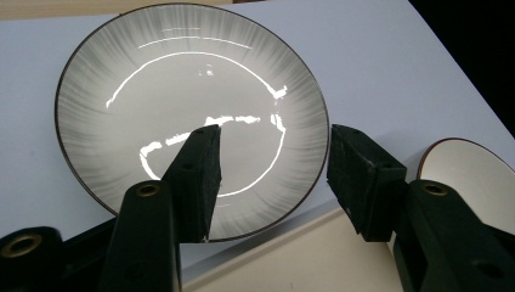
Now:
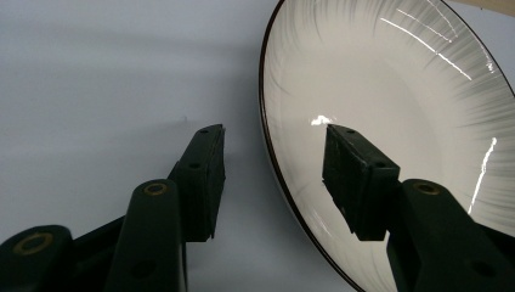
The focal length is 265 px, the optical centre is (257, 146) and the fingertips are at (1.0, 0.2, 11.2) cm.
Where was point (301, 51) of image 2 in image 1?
[115, 78]
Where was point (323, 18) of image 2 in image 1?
[131, 44]
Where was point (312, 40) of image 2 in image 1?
[124, 66]
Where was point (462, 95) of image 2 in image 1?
[276, 72]
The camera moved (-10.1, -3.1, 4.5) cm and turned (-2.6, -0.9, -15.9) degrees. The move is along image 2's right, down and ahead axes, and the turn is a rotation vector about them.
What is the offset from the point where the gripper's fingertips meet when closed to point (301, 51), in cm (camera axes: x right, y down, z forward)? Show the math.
Match in image 1: (115, 78)
Lens distortion: small
Without the rotation = (115, 78) rotated by (2.6, 0.9, 15.9) degrees = (144, 29)
Disparity in x = 144 - 301 = -157 px
Pixels from centre = 144 - 257 = -113 px
Depth = (focal length * move right - pixels from centre * move ahead) / disparity = (265 * (-10.1) - (-113) * 4.5) / (-157) = (-2676.5 - (-508.5)) / (-157) = -2168 / (-157) = 13.8 cm
Right of the camera = (x - centre x) * depth / focal length = (301 - 257) * 13.8 / 265 = 2.3 cm
Down from the camera = (y - centre y) * depth / focal length = (51 - 146) * 13.8 / 265 = -4.9 cm
From the fingertips = (right, down, depth) - fingertips = (2.3, -4.9, 13.8) - (1.0, 0.2, 11.2) = (1.3, -5.1, 2.6) cm
Would the fingertips close on that exact spot? no
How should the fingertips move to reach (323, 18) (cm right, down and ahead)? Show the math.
Match in image 1: (131, 44)
Lens distortion: small
Without the rotation = (131, 44) rotated by (2.6, 0.9, 15.9) degrees = (168, 0)
Disparity in x = 168 - 323 = -155 px
Pixels from centre = 168 - 257 = -89 px
Depth = (focal length * move right - pixels from centre * move ahead) / disparity = (265 * (-10.1) - (-89) * 4.5) / (-155) = (-2676.5 - (-400.5)) / (-155) = -2276 / (-155) = 14.7 cm
Right of the camera = (x - centre x) * depth / focal length = (323 - 257) * 14.7 / 265 = 3.7 cm
Down from the camera = (y - centre y) * depth / focal length = (18 - 146) * 14.7 / 265 = -7.1 cm
From the fingertips = (right, down, depth) - fingertips = (3.7, -7.1, 14.7) - (1.0, 0.2, 11.2) = (2.7, -7.3, 3.5) cm
Would the fingertips close on that exact spot? no
